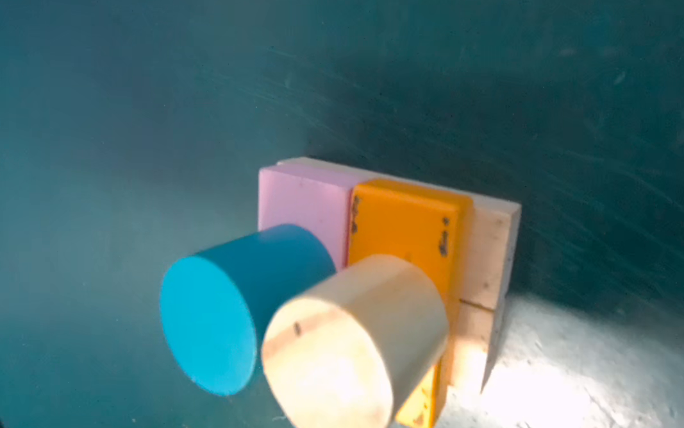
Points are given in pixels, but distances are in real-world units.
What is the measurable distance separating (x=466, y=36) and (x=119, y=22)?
14.6 cm

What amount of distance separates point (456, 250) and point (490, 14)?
5.8 cm

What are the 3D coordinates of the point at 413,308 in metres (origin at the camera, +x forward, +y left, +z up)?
(0.089, -0.016, -0.018)

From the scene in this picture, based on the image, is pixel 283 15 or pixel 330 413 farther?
pixel 283 15

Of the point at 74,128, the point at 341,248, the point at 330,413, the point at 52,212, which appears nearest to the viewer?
the point at 330,413

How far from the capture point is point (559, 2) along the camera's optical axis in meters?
0.10

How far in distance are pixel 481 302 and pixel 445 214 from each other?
2.8 cm

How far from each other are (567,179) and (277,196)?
77 millimetres

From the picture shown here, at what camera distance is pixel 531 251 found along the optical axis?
0.11 m

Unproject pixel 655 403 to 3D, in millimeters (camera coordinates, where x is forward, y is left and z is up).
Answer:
(101, -81, -46)

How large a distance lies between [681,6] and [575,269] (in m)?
0.06

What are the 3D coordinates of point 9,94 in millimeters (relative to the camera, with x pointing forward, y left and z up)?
(247, 166, 57)

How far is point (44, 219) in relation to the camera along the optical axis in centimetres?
25.3

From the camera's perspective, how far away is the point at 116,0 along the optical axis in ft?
0.62

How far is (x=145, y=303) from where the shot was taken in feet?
0.71

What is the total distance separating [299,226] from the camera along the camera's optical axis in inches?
4.67

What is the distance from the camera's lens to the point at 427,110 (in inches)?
4.81

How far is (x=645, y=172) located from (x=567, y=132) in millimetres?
20

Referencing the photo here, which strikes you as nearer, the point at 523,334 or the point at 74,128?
the point at 523,334

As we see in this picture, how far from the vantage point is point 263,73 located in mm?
153

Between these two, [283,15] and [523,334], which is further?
[283,15]

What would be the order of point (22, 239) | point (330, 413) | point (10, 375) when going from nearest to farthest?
point (330, 413) → point (22, 239) → point (10, 375)

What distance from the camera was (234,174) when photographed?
0.555 ft
